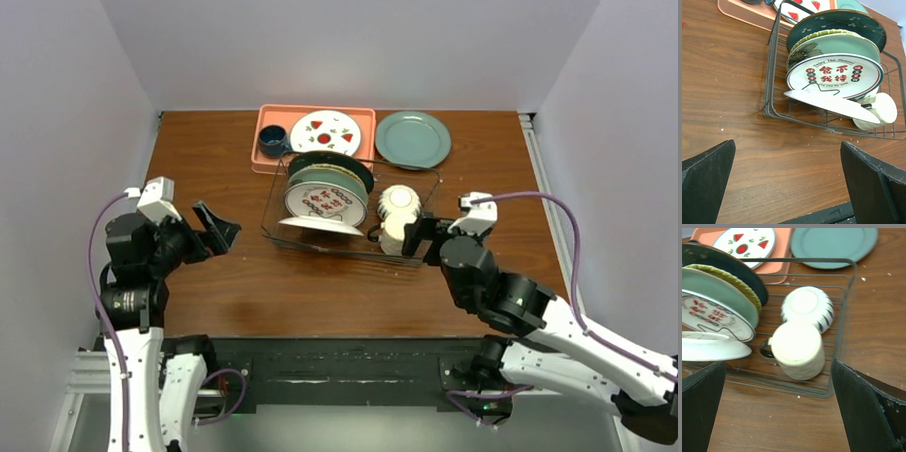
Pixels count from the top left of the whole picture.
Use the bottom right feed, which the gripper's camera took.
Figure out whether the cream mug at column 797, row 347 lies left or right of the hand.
With the gripper as reference, the cream mug at column 797, row 347 sits to the right.
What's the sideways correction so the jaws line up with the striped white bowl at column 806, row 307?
For the fingers to line up with the striped white bowl at column 806, row 307, the hand should shift 5.2 centimeters to the right.
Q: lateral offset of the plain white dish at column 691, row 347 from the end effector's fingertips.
Relative to the jaws, the side-to-side position of the plain white dish at column 691, row 347 is 13.9 centimeters to the left.
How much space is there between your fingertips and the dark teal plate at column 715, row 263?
The Euclidean distance from the gripper fingertips to the dark teal plate at column 715, row 263 is 25.4 centimeters.
